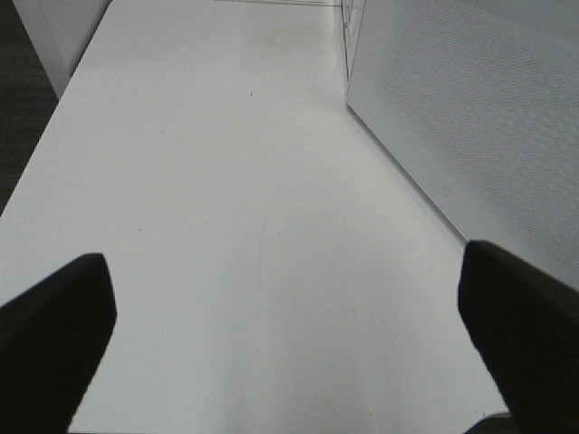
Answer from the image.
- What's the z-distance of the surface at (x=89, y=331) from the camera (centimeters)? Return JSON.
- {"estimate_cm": 10.9}
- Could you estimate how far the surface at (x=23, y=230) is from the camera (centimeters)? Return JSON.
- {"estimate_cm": 43.2}
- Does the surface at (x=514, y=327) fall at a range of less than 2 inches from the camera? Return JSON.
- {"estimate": false}
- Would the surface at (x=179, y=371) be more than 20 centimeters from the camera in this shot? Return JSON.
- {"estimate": true}
